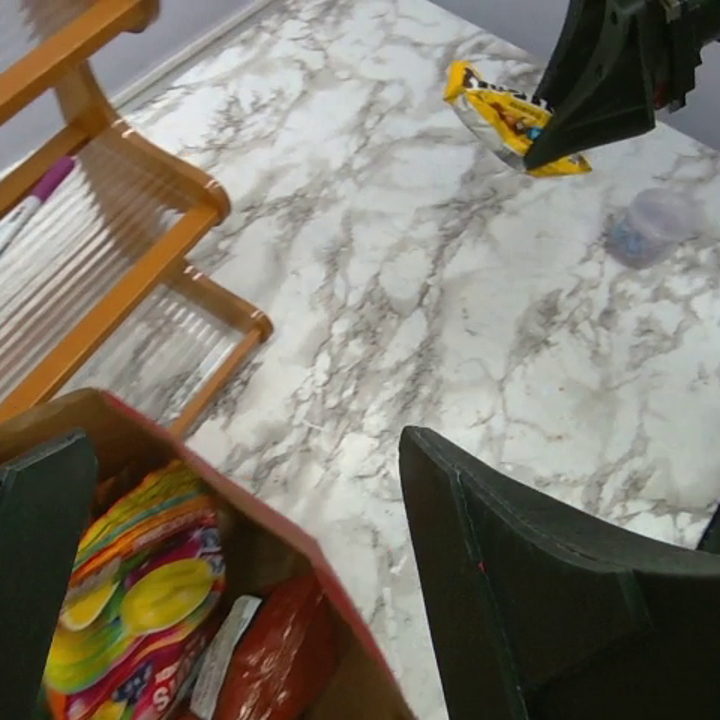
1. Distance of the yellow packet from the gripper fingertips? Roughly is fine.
0.36 m
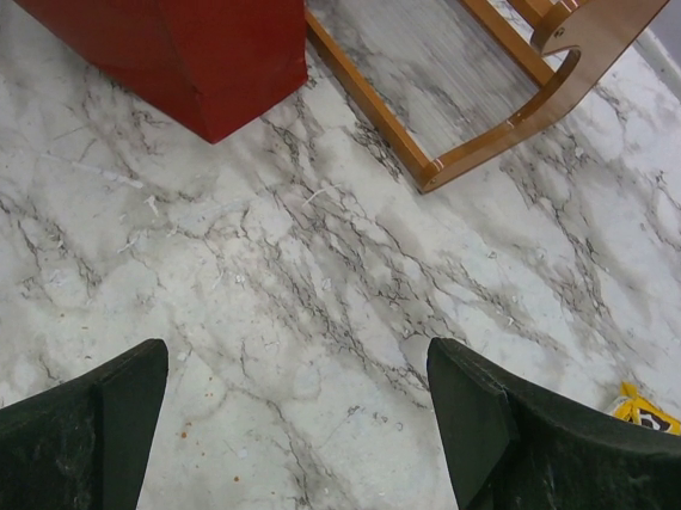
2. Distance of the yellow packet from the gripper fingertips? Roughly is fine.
0.32 m
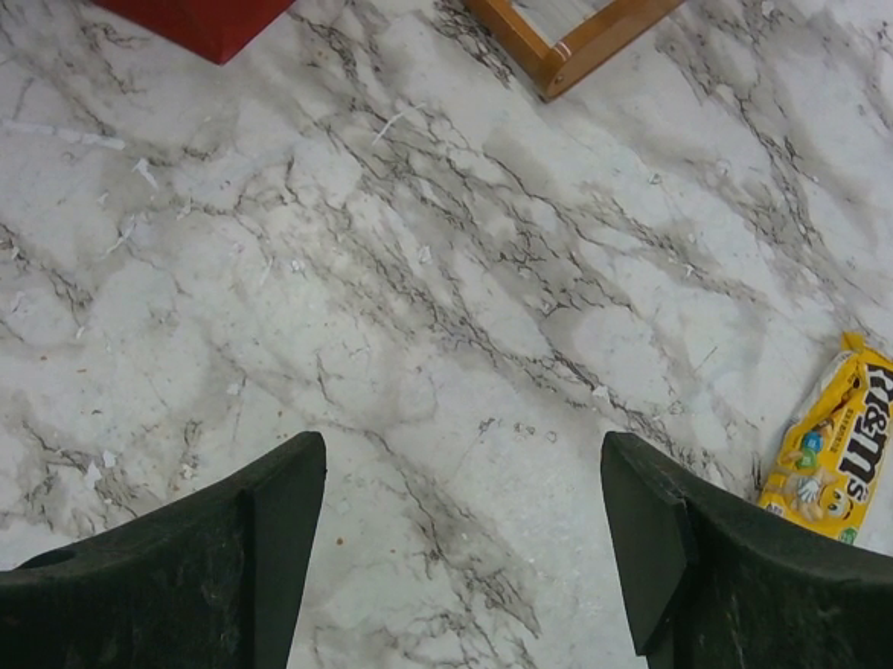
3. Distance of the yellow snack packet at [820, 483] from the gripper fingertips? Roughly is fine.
0.24 m
